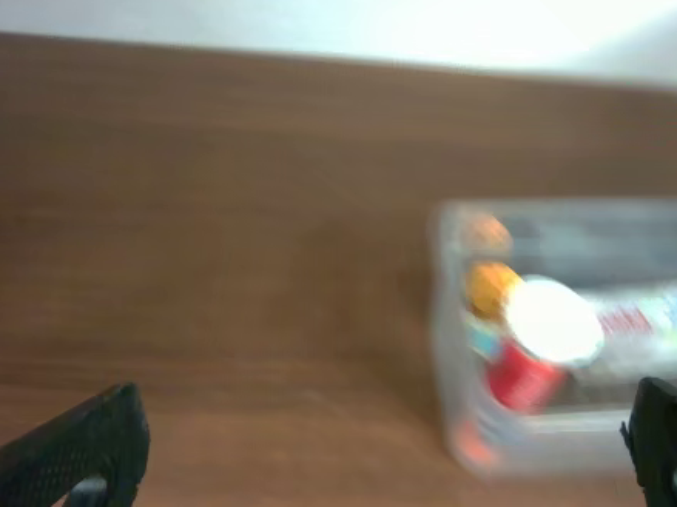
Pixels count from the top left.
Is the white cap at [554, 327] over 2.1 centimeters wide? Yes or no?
Yes

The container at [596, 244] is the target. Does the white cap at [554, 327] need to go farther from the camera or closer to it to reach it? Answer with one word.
Farther

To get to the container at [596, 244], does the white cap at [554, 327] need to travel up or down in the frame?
Up

